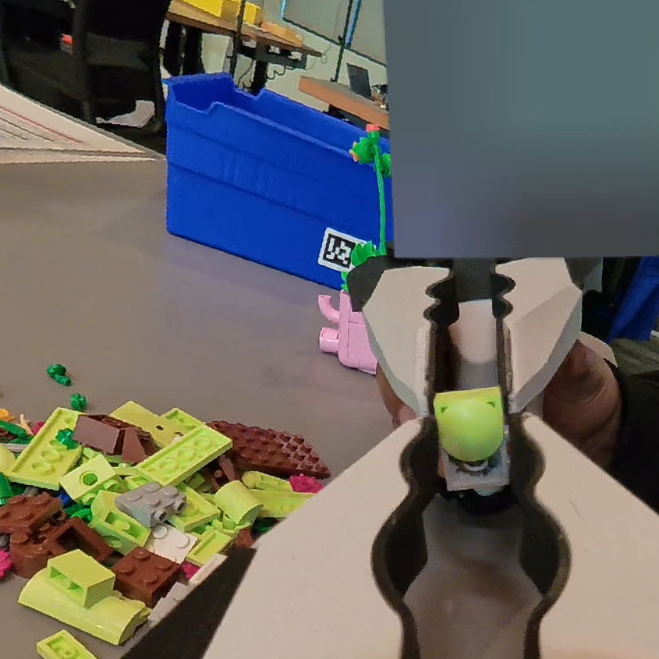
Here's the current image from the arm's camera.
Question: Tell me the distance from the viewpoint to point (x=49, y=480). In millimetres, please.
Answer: 241

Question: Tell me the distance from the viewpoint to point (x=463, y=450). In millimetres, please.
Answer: 141

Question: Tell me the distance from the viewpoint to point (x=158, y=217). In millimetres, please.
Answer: 593

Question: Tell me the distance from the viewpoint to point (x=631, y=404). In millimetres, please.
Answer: 307

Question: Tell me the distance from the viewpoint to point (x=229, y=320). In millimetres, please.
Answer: 445

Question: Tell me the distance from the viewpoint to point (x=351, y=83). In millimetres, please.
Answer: 2101

